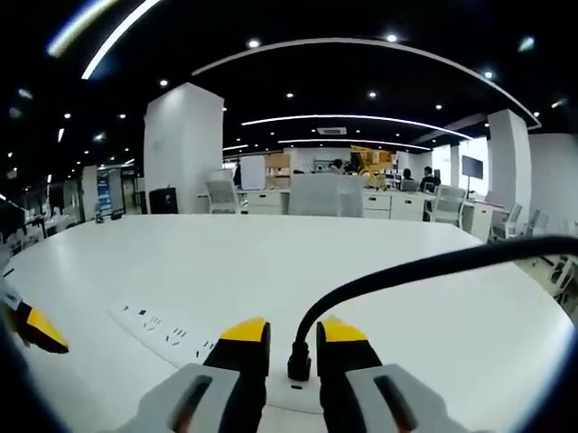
Operator: What's the distance from my viewpoint to point (192, 167)? Say it as you would aloud.
Robot: Two hundred forty-four centimetres.
Operator: Work out how far point (415, 371) is from point (409, 119). Say it as you would aloud.
Robot: Five hundred sixty-eight centimetres.
Operator: Any idea how far point (317, 383) is from point (192, 167)? Say it as you would aloud.
Robot: Two hundred ninety-five centimetres.
Operator: Please report how much more distance separates the camera from point (145, 194) than from point (415, 371). Say it as you would aloud.
Robot: Two hundred forty centimetres.
